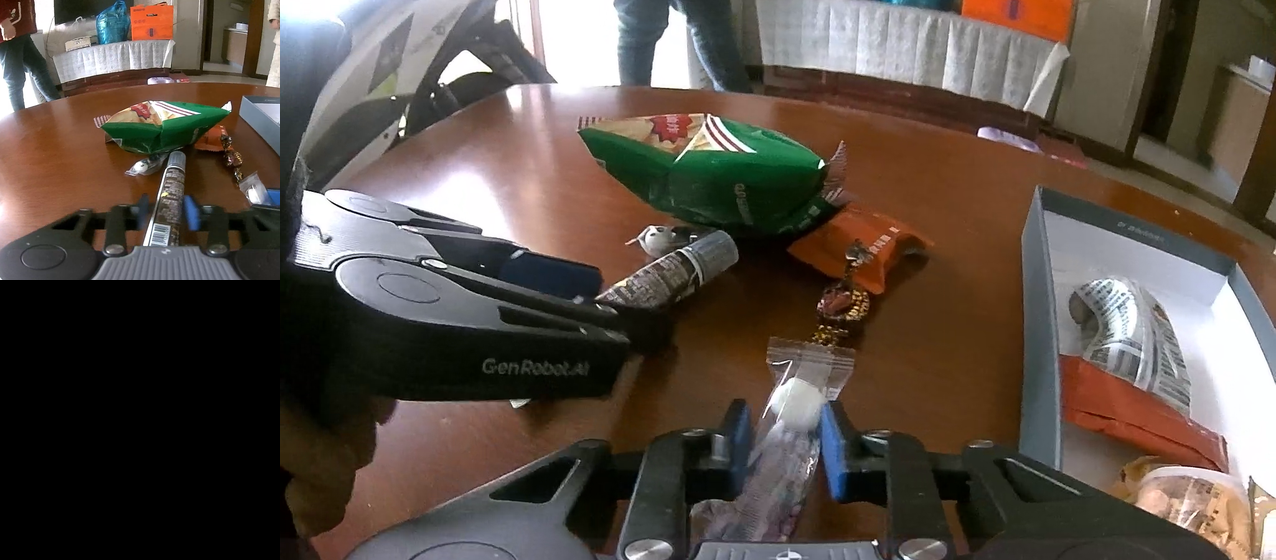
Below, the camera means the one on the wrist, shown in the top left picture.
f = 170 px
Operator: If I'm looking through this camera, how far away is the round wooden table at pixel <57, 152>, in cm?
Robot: 23.1 centimetres.
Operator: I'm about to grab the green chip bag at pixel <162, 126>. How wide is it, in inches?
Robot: 2.2 inches.
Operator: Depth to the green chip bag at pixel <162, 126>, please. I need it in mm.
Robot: 168 millimetres.
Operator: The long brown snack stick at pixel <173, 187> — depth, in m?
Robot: 0.159 metres.
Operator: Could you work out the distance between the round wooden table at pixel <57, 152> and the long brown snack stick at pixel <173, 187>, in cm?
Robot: 19.2 centimetres.
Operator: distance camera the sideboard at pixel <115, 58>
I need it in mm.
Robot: 1470 millimetres.
